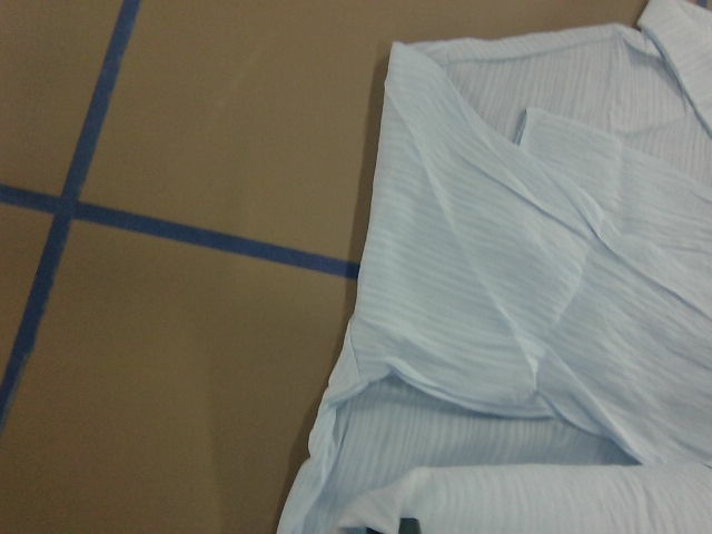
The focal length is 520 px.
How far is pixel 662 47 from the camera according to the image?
375 mm

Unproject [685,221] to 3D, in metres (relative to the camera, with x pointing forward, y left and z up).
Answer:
(0.355, -0.226, 0.033)

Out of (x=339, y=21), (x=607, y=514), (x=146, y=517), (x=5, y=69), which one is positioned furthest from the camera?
(x=339, y=21)

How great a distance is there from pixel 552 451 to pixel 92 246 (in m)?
0.285

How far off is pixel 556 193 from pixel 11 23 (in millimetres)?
345

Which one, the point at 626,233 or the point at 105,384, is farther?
the point at 626,233

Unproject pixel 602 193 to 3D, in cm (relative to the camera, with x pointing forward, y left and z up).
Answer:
(34.6, -16.4, 5.2)

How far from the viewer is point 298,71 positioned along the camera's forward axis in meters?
0.325

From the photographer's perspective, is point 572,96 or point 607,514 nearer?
point 607,514

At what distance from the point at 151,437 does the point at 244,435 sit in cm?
4.7

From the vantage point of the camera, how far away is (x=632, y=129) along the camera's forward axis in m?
0.364

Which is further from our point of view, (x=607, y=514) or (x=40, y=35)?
(x=40, y=35)

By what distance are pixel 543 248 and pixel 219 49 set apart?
0.236m

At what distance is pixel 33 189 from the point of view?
279mm

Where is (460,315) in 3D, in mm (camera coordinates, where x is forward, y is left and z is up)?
(306, -61, -27)

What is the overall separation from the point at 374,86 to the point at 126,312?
0.203m

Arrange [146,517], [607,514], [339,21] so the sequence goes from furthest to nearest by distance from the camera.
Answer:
1. [339,21]
2. [146,517]
3. [607,514]

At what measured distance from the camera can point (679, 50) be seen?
37.9cm

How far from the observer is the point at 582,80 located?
1.190 feet

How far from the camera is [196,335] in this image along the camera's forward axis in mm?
280

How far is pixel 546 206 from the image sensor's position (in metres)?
0.334

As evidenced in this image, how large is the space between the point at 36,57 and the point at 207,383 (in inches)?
8.33

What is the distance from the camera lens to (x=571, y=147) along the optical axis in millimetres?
348
